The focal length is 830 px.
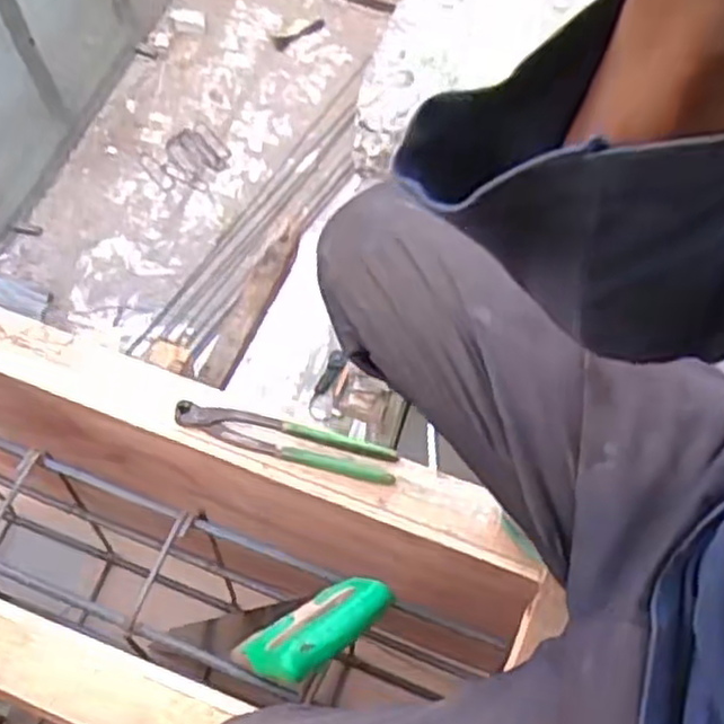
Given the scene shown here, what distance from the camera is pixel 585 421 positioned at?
513 mm

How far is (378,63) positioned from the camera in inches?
70.44

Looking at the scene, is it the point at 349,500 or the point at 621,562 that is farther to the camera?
the point at 349,500

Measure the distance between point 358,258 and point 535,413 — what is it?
164 millimetres

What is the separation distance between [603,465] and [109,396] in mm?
509

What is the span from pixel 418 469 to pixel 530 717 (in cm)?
34.2

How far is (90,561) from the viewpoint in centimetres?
109.9

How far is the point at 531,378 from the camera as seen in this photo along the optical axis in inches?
20.83

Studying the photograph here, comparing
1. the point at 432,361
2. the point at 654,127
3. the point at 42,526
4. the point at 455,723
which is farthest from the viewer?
the point at 42,526

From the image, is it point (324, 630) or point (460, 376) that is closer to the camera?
point (460, 376)

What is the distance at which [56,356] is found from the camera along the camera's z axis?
0.841 meters

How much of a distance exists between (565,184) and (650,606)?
11.37 inches

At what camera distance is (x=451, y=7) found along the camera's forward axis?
1826 mm

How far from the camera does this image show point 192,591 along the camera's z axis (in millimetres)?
1106

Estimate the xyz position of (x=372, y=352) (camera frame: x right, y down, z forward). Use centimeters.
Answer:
(0.7, -0.6, 58.6)

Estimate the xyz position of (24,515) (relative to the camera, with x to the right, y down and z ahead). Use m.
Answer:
(-0.473, 0.215, 1.108)

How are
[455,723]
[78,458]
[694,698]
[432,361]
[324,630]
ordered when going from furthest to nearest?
1. [78,458]
2. [324,630]
3. [432,361]
4. [455,723]
5. [694,698]

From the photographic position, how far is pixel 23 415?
0.924 metres

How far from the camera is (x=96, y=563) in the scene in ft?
3.610

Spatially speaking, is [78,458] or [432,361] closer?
[432,361]

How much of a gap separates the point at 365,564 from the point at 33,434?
42.6 cm

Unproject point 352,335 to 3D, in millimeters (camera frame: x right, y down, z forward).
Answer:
(-8, -18, 589)

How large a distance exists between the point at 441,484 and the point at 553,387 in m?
0.298
